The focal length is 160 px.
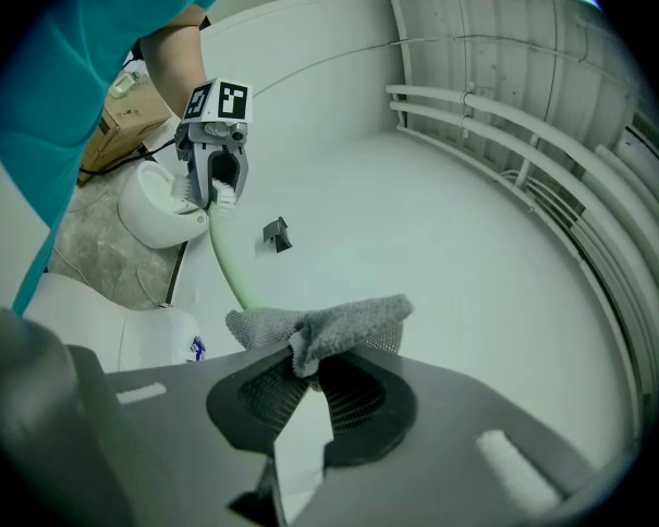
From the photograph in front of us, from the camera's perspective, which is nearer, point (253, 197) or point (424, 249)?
point (424, 249)

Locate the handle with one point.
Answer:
(228, 269)

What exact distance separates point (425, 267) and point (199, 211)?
1.345 metres

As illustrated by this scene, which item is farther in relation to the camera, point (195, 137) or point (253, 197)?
point (253, 197)

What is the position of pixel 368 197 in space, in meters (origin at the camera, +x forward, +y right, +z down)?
(0.967, 0.245, -0.406)

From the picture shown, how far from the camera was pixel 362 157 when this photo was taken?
126.8 cm

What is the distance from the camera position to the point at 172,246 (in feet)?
3.703

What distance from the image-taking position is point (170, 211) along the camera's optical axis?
0.756m

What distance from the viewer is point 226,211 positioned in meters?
0.230

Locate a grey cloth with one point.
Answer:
[324, 322]

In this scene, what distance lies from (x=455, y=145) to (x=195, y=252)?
253.4 centimetres

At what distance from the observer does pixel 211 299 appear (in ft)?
2.686

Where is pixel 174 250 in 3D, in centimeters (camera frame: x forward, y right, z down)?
(114.7, -139.9, -10.4)

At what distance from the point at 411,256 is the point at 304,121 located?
152.3 cm

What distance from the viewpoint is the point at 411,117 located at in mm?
1314

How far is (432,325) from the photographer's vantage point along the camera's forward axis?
54.2cm

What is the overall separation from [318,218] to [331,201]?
158mm

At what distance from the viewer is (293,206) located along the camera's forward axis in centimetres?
109.0

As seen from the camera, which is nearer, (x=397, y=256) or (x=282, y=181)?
(x=397, y=256)
